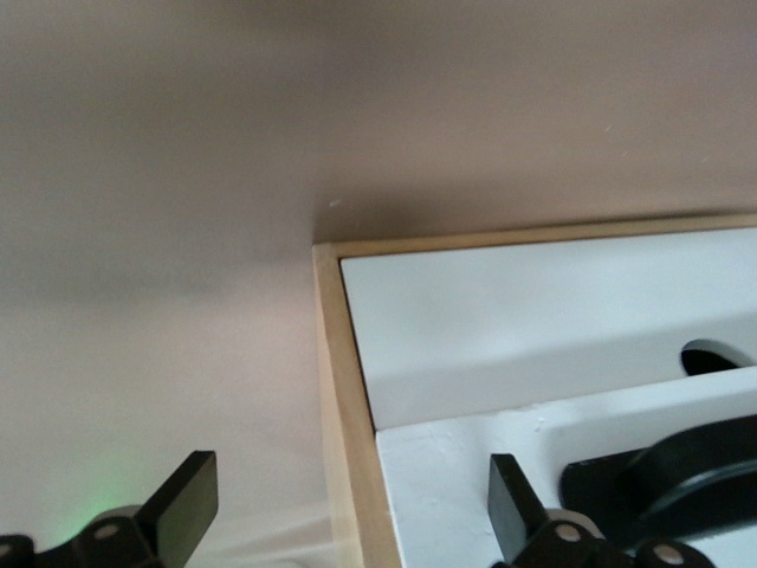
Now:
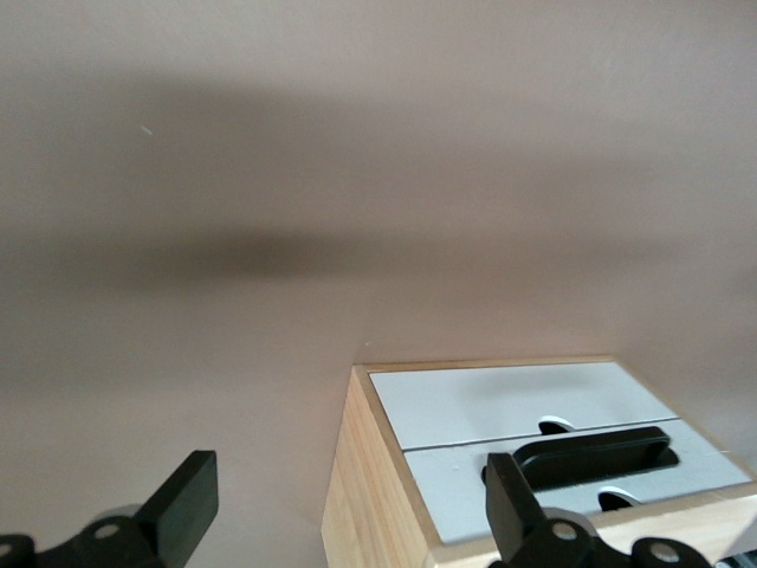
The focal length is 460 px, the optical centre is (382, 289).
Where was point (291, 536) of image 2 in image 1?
[282, 469]
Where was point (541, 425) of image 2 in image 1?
[684, 357]
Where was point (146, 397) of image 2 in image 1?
out of view
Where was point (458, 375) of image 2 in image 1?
[515, 259]
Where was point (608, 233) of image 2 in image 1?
out of view
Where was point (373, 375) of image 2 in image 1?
[346, 263]
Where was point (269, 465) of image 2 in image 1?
[215, 397]
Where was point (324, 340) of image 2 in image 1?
[240, 199]
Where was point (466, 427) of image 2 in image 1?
[523, 372]
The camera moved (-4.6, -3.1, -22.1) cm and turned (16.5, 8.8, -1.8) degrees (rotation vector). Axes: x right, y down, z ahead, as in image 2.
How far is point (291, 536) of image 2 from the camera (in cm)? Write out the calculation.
Same point in image 1: (282, 469)
Lens distortion: small
Corrected for the turn = (282, 469) rotated by (-16.5, -8.8, 1.8) degrees = (168, 658)
Shift in x = 168 − 291 = -123 px
Pixels from centre = 168 − 382 = -214 px
Depth = (focal length × move right − pixels from centre × move ahead) ÷ shift = (460 × (-4.6) − (-214) × (-22.1)) ÷ (-123) = (-2116 − 4729.4) ÷ (-123) = -6845.4 ÷ (-123) = 55.7 cm
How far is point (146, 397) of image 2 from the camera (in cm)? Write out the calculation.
Same point in image 1: out of view, so can't triangulate
Estimated depth ≈ 39.8 cm
